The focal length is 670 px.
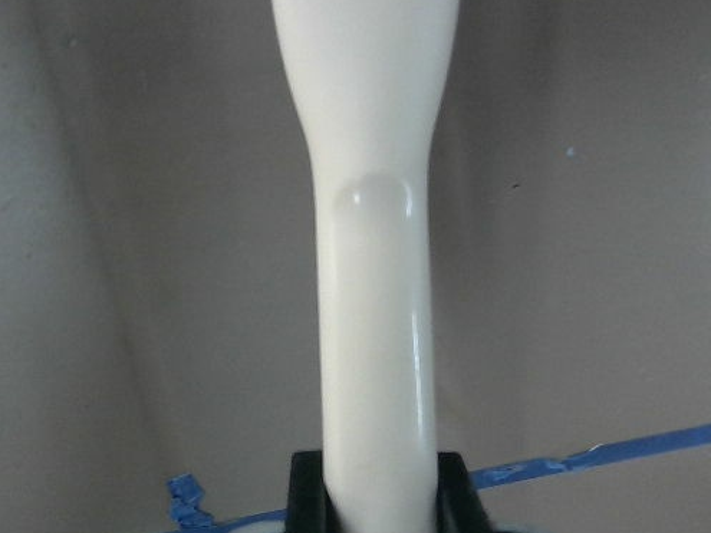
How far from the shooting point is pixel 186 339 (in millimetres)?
256

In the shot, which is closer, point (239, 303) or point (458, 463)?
point (458, 463)

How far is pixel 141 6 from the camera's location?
21.8 cm

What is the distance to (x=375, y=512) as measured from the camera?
0.127 m

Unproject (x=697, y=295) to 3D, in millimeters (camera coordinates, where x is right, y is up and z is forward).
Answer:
(142, -12, 284)

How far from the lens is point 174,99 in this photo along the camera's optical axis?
0.228m

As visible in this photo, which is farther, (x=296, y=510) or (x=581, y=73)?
(x=581, y=73)

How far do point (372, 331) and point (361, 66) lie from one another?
0.150 ft

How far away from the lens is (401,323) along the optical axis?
0.391ft

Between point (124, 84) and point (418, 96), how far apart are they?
0.144 meters

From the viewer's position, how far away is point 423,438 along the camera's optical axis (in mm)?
124

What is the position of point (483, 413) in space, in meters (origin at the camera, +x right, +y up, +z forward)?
(0.054, -0.062, 0.286)

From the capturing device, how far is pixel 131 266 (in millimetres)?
243

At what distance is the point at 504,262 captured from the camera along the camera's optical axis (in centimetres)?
26.6

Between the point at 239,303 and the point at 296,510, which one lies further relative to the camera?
the point at 239,303

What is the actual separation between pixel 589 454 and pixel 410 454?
0.206 meters

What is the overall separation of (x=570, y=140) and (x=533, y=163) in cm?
1.6

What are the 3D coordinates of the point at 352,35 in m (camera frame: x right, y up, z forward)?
(-0.001, 0.039, 0.112)

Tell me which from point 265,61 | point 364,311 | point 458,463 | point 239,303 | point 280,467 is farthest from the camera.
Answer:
point 280,467

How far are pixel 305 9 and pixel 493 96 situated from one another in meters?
0.146

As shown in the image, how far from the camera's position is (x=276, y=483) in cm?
28.1

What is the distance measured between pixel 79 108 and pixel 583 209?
0.626 ft

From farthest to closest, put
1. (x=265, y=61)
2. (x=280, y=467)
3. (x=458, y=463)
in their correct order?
(x=280, y=467), (x=265, y=61), (x=458, y=463)
